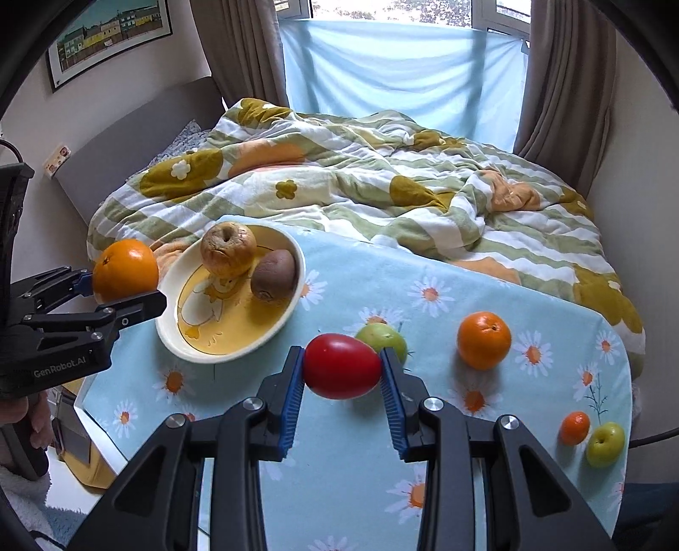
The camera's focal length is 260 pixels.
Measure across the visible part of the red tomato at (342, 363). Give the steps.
Physical size ~ 2.8 cm
Endpoints: (342, 334), (342, 399)
Size in the image = 399 - 334 = 65 px
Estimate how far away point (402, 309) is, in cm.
28.2
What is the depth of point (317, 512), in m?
0.166
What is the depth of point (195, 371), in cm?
25.3
